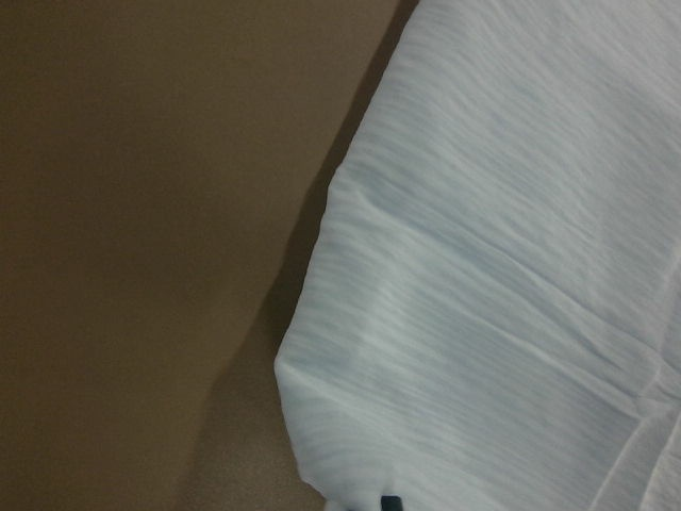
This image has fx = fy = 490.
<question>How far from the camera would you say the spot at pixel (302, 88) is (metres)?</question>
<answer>~0.184 m.</answer>
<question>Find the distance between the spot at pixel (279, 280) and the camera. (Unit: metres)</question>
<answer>~0.185 m.</answer>
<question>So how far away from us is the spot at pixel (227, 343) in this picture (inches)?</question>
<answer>~7.1 in.</answer>
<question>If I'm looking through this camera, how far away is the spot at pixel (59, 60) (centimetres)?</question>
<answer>~16.1 cm.</answer>
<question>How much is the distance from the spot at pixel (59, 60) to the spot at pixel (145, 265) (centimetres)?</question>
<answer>~7.3 cm.</answer>
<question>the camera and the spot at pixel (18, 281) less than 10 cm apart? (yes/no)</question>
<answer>No.</answer>
